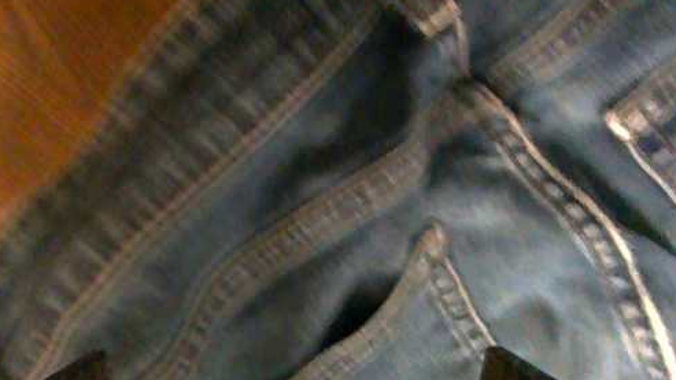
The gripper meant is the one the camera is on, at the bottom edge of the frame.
Question: With depth held fixed, what translation aligns the gripper with the waistband located at (x=204, y=173)? Round it.
Answer: 0.03 m to the left and 0.03 m up

Question: Quick one: depth of the waistband located at (x=204, y=173)? Round it.
Answer: 0.12 m

